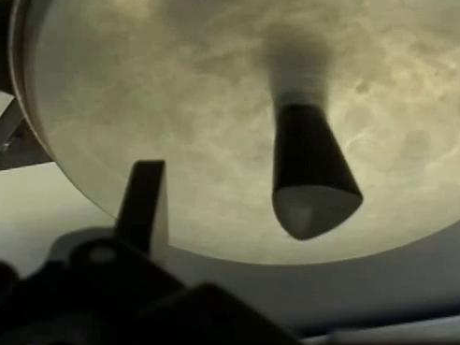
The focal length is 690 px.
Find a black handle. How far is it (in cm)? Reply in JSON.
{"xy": [315, 190], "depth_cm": 16.5}
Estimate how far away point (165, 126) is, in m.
0.20
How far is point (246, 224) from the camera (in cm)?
22.6
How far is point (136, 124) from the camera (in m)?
0.20
